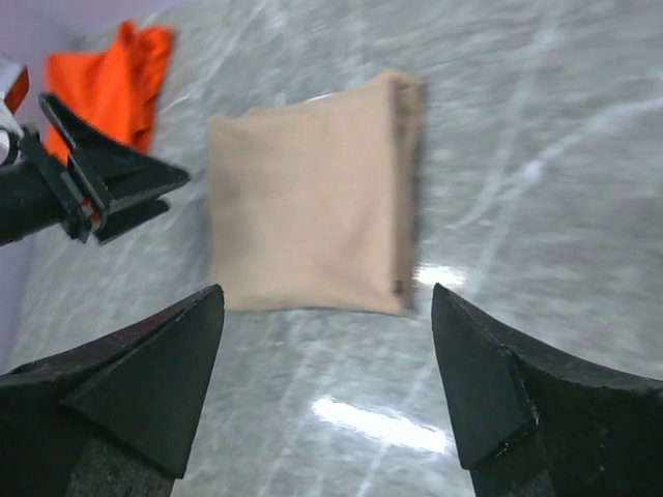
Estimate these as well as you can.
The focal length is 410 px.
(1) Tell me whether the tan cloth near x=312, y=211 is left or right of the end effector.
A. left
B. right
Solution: A. left
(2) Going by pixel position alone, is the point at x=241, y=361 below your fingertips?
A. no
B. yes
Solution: B. yes
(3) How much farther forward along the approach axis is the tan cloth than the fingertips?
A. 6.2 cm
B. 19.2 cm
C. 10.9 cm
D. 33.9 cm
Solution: B. 19.2 cm
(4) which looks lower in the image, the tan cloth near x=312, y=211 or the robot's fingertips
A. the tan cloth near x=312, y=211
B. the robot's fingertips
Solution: B. the robot's fingertips
